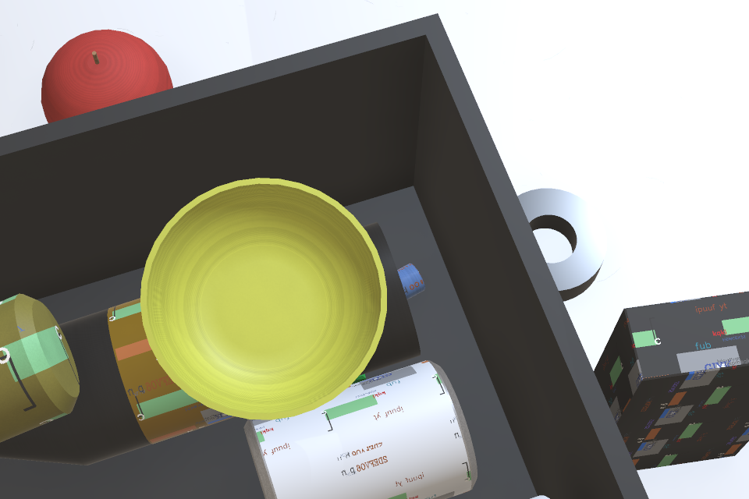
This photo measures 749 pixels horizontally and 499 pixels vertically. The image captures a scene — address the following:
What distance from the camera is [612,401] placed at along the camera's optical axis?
66.3 centimetres

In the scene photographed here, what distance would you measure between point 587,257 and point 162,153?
262 mm

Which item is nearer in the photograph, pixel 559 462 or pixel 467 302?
pixel 559 462

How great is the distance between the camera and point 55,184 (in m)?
0.685

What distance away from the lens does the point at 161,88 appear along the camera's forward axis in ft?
2.616

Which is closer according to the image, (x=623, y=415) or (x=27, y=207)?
(x=623, y=415)

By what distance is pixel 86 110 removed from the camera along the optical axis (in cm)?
77.8

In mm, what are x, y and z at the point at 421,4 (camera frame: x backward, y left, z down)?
(-889, -31, -164)

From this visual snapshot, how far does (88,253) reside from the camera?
764mm

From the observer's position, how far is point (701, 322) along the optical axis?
61.3 cm

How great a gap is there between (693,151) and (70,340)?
40.7cm

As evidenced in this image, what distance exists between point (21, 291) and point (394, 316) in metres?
0.236

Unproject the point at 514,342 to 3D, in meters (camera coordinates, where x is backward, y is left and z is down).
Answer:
(-0.690, -0.072, 0.048)

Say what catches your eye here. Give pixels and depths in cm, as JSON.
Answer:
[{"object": "bowl", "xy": [264, 299], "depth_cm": 67.5}]

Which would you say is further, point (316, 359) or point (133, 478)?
point (133, 478)

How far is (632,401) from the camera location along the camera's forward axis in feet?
2.062

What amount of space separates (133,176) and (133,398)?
11.8 centimetres

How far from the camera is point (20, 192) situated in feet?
2.235
